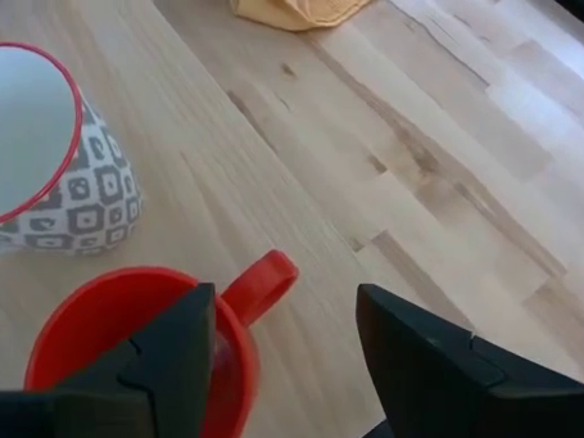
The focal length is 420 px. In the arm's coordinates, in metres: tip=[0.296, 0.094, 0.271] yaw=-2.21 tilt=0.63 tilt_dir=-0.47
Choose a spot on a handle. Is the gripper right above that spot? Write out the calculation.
Handle: pixel (263, 283)
Where the gripper would land: (305, 322)
Error right in the image ~ -0.016 m
Error up in the image ~ 0.013 m
Image right, in the arm's axes = (cos(yaw), sin(yaw)) = (cos(-2.21), sin(-2.21)) = (-0.597, -0.803)
Image up, in the arm's axes = (-sin(yaw), cos(yaw)) = (0.803, -0.597)
Move = error right * image right + error up * image up = -0.016 * (-0.597, -0.803) + 0.013 * (0.803, -0.597) = (0.020, 0.005) m
Goal = tip + move = (0.296, 0.094) + (0.020, 0.005) = (0.316, 0.099) m
Distance to move = sqrt(0.020**2 + 0.005**2) = 0.021 m
Lined up (within 0.02 m)? 0.021 >= 0.02, so no
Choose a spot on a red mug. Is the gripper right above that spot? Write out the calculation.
Red mug: pixel (121, 301)
Where the gripper would land: (305, 322)
Error right in the image ~ -0.079 m
Error up in the image ~ 0.007 m
Image right, in the arm's axes = (cos(yaw), sin(yaw)) = (cos(-2.21), sin(-2.21)) = (-0.597, -0.803)
Image up, in the arm's axes = (-sin(yaw), cos(yaw)) = (0.803, -0.597)
Move = error right * image right + error up * image up = -0.079 * (-0.597, -0.803) + 0.007 * (0.803, -0.597) = (0.053, 0.059) m
Goal = tip + move = (0.296, 0.094) + (0.053, 0.059) = (0.349, 0.153) m
Distance to move = sqrt(0.053**2 + 0.059**2) = 0.079 m
Lined up (within 0.02 m)? 0.079 >= 0.02, so no
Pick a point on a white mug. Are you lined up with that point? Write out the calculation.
White mug: pixel (7, 166)
Where the gripper would land: (305, 322)
Error right in the image ~ -0.125 m
Error up in the image ~ 0.062 m
Image right, in the arm's axes = (cos(yaw), sin(yaw)) = (cos(-2.21), sin(-2.21)) = (-0.597, -0.803)
Image up, in the arm's axes = (-sin(yaw), cos(yaw)) = (0.803, -0.597)
Move = error right * image right + error up * image up = -0.125 * (-0.597, -0.803) + 0.062 * (0.803, -0.597) = (0.124, 0.063) m
Goal = tip + move = (0.296, 0.094) + (0.124, 0.063) = (0.420, 0.157) m
Distance to move = sqrt(0.124**2 + 0.063**2) = 0.139 m
Lined up (within 0.02 m)? 0.139 >= 0.02, so no
